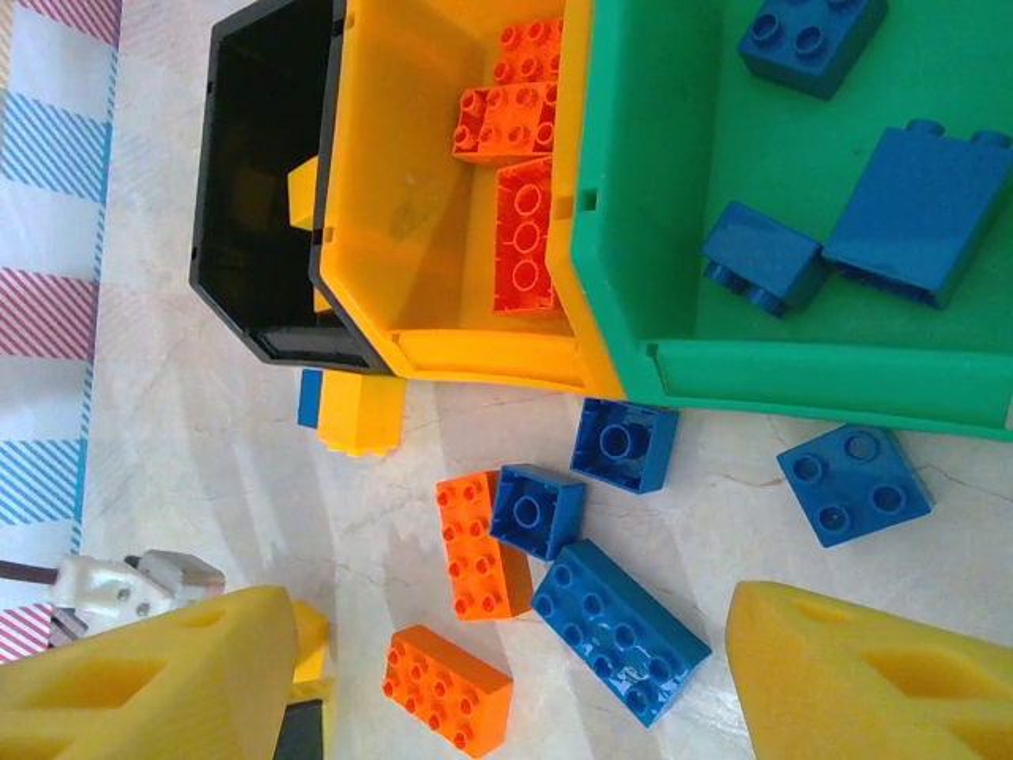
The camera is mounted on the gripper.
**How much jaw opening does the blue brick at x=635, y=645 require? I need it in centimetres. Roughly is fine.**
3 centimetres

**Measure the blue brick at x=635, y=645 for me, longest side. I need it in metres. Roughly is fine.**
0.06 metres

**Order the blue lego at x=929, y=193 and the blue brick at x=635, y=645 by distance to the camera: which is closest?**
The blue lego

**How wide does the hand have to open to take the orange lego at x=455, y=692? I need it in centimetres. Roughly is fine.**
3 centimetres

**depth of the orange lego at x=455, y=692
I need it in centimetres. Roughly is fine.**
28 centimetres

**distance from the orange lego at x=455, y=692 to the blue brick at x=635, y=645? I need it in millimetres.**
101 millimetres

